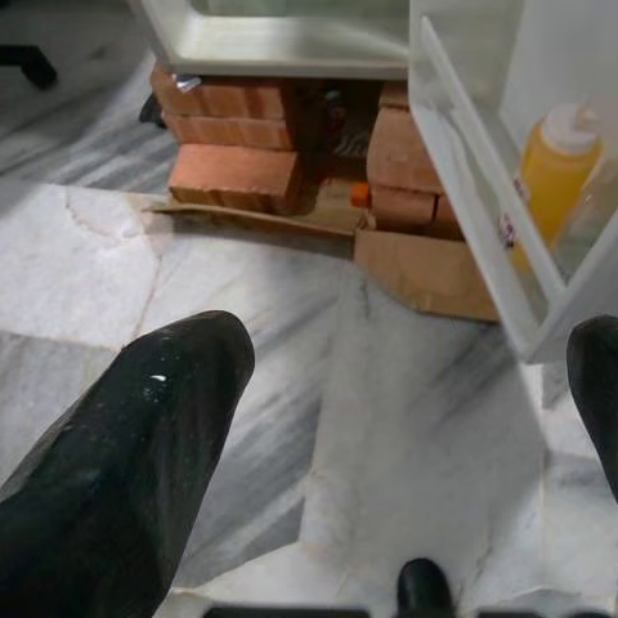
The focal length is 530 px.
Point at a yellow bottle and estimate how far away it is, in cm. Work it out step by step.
Pixel: (564, 147)
Edges: (524, 155), (582, 183)
Size in pixels = √((582 - 524)² + (183 - 155)²) = 64 px
Physical size ≈ 5.0 cm
Depth = focal length × physical size / size in pixels = 530 × 5.0 / 64 = 41.4 cm
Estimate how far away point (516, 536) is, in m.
0.69
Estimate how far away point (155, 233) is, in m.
0.92
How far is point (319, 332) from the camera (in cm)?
81.9
